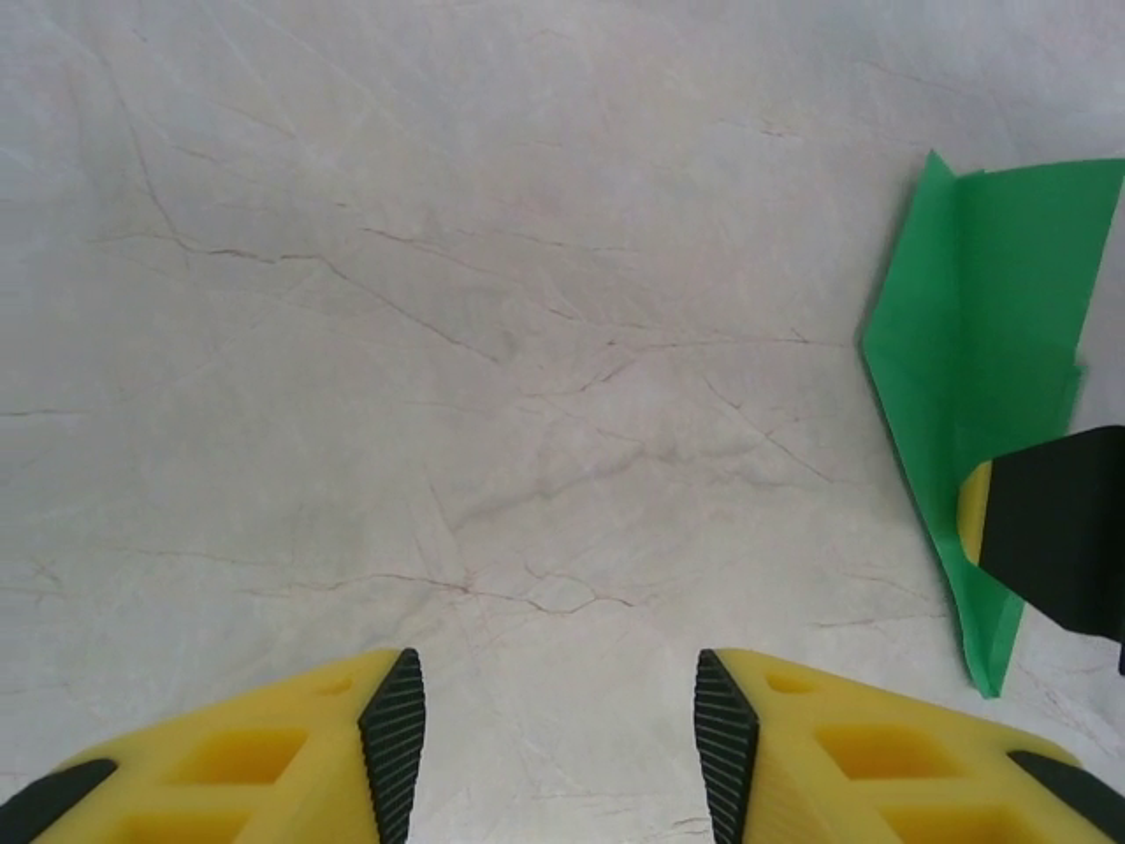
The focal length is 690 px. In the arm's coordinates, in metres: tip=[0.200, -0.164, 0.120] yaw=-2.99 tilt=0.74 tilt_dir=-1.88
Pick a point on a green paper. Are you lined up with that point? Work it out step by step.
Green paper: pixel (974, 329)
Going straight down, the gripper lands at: (413, 622)
Error right in the image: about 0.213 m
Error up in the image: about 0.103 m
Image right, in the arm's axes = (cos(yaw), sin(yaw)) = (cos(-2.99), sin(-2.99)) = (-0.989, -0.151)
Image up, in the arm's axes = (-sin(yaw), cos(yaw)) = (0.151, -0.989)
Move = error right * image right + error up * image up = 0.213 * (-0.989, -0.151) + 0.103 * (0.151, -0.989) = (-0.195, -0.134) m
New position = tip + move = (0.200, -0.164) + (-0.195, -0.134) = (0.005, -0.298) m
Distance to move = sqrt((-0.195)^2 + (-0.134)^2) = 0.237 m
Lined up (within 0.02 m)? 0.237 >= 0.02, so no
